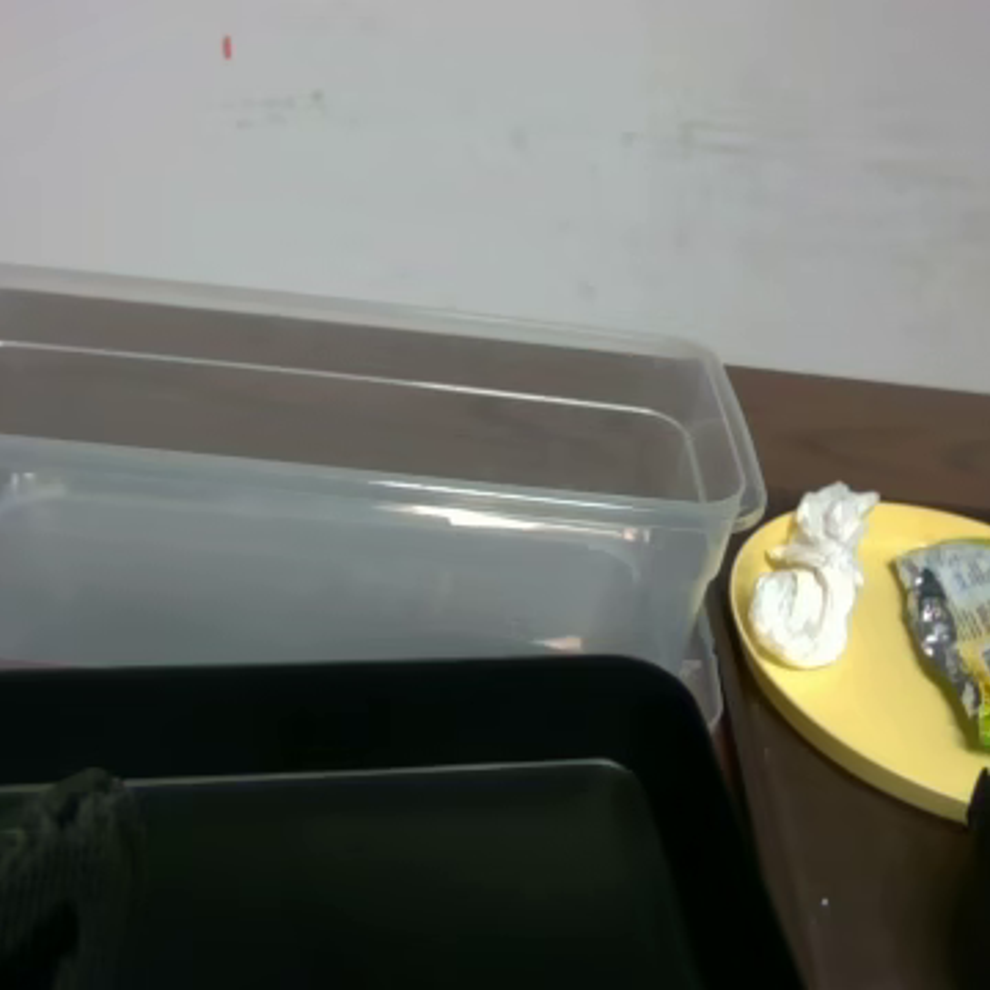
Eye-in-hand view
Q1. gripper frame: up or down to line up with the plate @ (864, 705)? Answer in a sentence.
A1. In the gripper's frame, pointing straight at the plate @ (864, 705) requires the gripper to move down.

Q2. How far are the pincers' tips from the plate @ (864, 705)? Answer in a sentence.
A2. From the end effector fingertips to the plate @ (864, 705) it is 11 in.

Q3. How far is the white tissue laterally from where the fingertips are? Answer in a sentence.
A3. The horizontal offset in the image from the tool tip to the white tissue is 4 in right.

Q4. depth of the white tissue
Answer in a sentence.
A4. Relative to the camera, the white tissue sits at a depth of 14 in.

